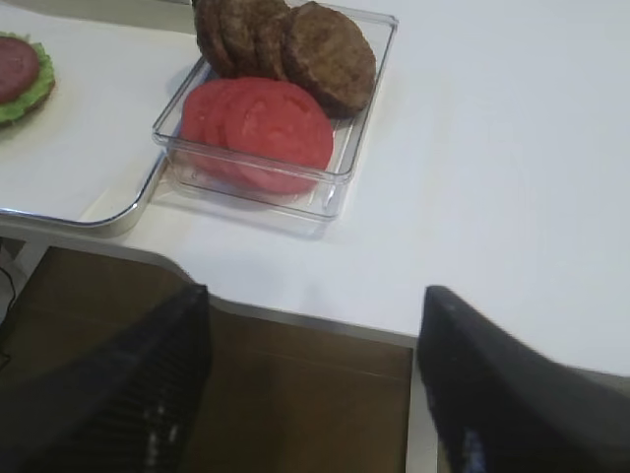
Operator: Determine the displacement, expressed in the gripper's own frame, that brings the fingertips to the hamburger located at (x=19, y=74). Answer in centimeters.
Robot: 21.9 cm left; 3.8 cm up; 27.1 cm forward
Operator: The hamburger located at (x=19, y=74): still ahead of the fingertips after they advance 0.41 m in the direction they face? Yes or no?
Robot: no
